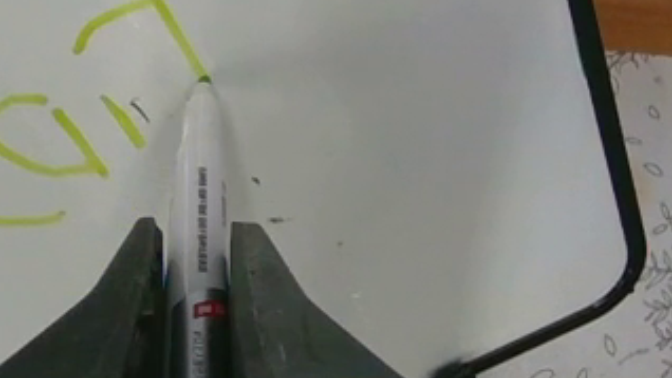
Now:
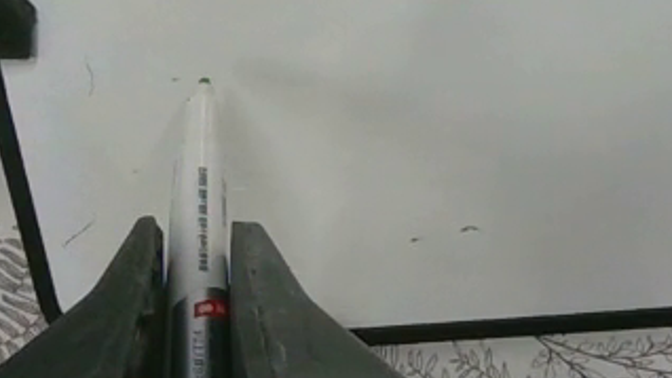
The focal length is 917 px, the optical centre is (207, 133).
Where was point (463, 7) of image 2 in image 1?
out of view
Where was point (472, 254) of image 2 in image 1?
out of view
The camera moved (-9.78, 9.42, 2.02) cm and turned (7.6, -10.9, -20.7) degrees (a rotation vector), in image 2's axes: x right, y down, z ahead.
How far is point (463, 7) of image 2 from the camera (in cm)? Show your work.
Match in image 1: out of view, so can't triangulate
Depth by eye ≈ 21.5 cm
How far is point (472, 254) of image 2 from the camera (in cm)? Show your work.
Match in image 1: out of view, so can't triangulate
Depth by eye ≈ 23.8 cm
